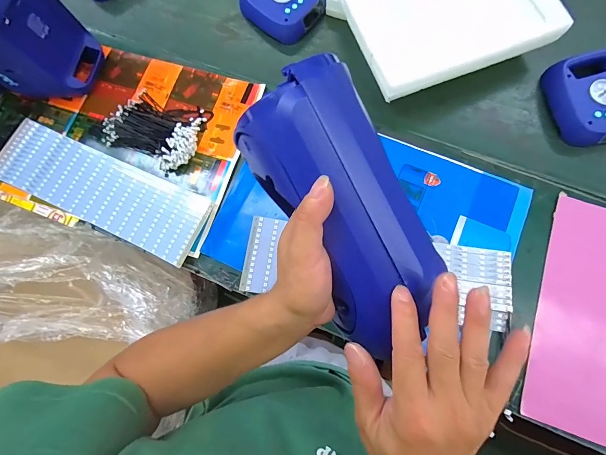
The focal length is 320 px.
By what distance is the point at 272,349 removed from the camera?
274 mm

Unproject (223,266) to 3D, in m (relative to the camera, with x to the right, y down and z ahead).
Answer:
(-0.140, 0.068, 0.583)

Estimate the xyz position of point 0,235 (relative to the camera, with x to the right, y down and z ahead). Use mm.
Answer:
(-875, 20, 976)

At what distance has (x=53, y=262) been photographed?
35.97 inches

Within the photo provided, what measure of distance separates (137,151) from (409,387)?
2.089 feet

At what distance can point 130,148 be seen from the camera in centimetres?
63.7

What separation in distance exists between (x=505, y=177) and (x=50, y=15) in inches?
33.52

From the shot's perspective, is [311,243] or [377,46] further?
[377,46]

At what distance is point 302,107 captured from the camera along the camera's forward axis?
8.44 inches

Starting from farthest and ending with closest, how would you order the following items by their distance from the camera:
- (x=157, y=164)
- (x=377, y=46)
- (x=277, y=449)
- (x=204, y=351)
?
(x=157, y=164)
(x=377, y=46)
(x=204, y=351)
(x=277, y=449)

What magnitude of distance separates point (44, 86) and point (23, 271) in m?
0.563

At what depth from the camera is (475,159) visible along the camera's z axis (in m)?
0.570

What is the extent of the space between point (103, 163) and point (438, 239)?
65.3 cm

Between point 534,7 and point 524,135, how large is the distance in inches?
8.91

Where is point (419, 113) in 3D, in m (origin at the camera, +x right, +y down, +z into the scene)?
(0.253, -0.246, 0.662)

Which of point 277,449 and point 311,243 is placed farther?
point 277,449

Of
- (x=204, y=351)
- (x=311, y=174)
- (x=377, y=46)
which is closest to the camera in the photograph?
(x=311, y=174)

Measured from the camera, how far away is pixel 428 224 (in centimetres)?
56.3

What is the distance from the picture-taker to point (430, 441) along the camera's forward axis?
192 millimetres

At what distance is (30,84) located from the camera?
61.5cm

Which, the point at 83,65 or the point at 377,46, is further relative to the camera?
the point at 83,65

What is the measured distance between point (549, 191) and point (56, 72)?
940mm

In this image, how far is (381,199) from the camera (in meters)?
0.227
